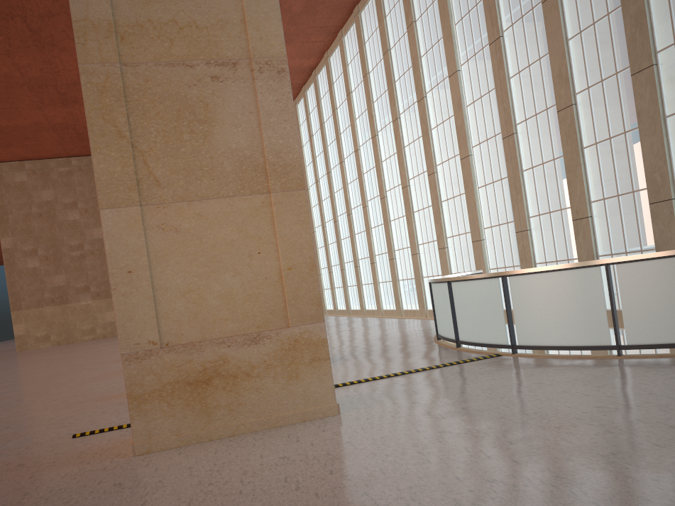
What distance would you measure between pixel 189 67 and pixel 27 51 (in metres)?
31.6

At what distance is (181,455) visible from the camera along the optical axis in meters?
8.41

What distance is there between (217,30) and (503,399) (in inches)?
273

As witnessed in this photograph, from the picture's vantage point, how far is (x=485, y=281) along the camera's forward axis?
1370 cm

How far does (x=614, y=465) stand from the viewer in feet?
18.5

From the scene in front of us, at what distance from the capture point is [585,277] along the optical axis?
1149cm

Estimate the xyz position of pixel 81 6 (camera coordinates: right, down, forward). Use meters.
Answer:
(-3.63, -3.49, 9.11)

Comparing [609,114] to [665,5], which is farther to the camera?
[609,114]

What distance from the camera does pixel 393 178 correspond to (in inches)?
1350

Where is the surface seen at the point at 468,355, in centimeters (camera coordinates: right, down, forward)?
(295, 230, 1399)

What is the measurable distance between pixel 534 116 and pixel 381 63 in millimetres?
14116

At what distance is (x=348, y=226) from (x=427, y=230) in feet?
41.4

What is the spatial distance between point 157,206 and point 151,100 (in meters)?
1.55

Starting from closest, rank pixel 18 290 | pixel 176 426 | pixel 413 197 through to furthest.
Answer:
pixel 176 426, pixel 413 197, pixel 18 290

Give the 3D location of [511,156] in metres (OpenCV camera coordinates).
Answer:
(6.33, -3.50, 23.06)

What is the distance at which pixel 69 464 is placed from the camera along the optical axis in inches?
347

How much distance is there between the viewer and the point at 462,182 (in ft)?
88.8

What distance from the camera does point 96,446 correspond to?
32.1 feet

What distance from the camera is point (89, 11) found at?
30.0ft

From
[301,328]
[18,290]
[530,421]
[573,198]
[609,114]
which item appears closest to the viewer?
[530,421]

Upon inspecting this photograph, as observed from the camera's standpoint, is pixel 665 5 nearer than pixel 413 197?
Yes

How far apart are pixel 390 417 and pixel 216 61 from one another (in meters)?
5.87
